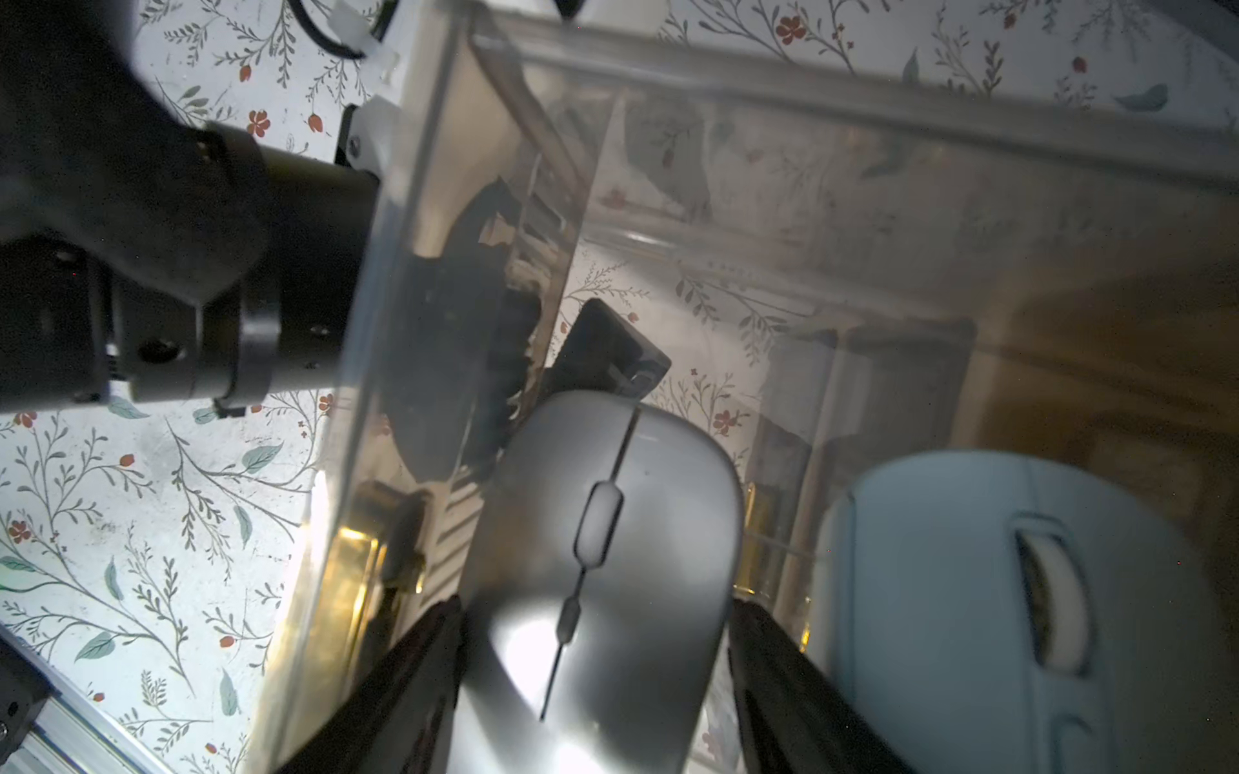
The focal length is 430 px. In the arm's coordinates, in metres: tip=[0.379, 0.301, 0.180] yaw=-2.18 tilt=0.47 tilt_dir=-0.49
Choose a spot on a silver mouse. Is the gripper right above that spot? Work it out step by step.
Silver mouse: pixel (557, 643)
Where the gripper would land: (603, 627)
Error right in the picture ≈ -0.008 m
Error up in the picture ≈ 0.006 m (as if seen from straight overhead; perspective puts the point's pixel below the landing spot)
Picture right, in the arm's axes = (cos(yaw), sin(yaw)) = (cos(-2.18), sin(-2.18)) = (-0.572, -0.820)
Picture up, in the arm's axes = (-sin(yaw), cos(yaw)) = (0.820, -0.572)
Move = error right × picture right + error up × picture up = -0.008 × (-0.572, -0.820) + 0.006 × (0.820, -0.572) = (0.009, 0.003) m
New position = tip + move = (0.379, 0.301) + (0.009, 0.003) = (0.388, 0.304) m
Length of the move = √(0.009² + 0.003²) = 0.009 m
Lined up (within 0.02 m)? 0.009 < 0.02, so yes
